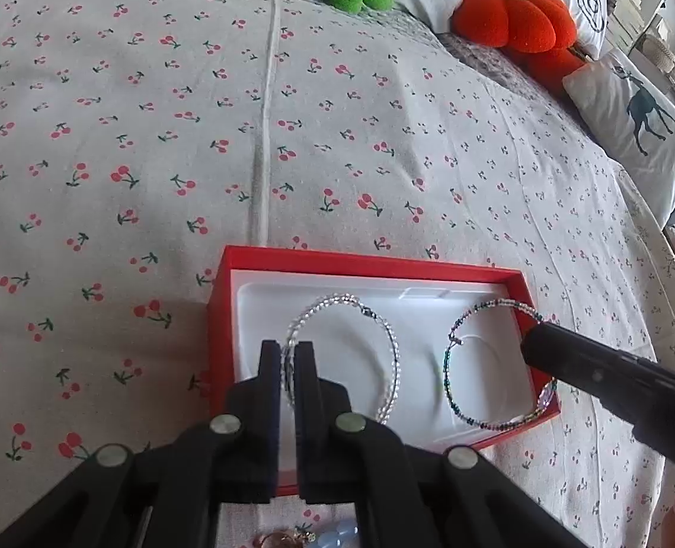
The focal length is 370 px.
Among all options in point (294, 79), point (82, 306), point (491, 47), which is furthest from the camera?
point (491, 47)

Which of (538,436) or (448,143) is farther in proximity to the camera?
(448,143)

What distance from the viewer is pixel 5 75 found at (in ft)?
0.548

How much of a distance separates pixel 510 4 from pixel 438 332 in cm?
77.0

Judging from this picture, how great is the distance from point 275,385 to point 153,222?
0.425ft

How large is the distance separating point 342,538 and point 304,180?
20.9cm

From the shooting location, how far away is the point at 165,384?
14.5 centimetres

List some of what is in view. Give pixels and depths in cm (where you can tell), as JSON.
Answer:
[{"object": "cherry-print bedspread", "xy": [64, 156], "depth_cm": 16.8}, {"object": "clear beaded bracelet", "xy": [378, 339]}, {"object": "red box", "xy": [363, 268], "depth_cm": 16.5}, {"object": "gold ring", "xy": [280, 544]}]

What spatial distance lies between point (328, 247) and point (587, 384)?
159mm

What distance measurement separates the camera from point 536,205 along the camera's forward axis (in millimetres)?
378

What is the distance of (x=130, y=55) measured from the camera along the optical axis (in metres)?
0.215

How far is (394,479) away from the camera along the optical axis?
63 millimetres

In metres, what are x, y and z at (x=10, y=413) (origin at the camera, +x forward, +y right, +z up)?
(0.102, -0.139, -0.064)

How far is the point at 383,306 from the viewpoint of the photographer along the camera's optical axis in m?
0.175

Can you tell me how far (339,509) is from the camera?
0.154m

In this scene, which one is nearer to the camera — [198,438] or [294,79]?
[198,438]

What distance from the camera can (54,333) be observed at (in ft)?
0.422

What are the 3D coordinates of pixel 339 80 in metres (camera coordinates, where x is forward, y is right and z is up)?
(0.292, 0.006, 0.170)
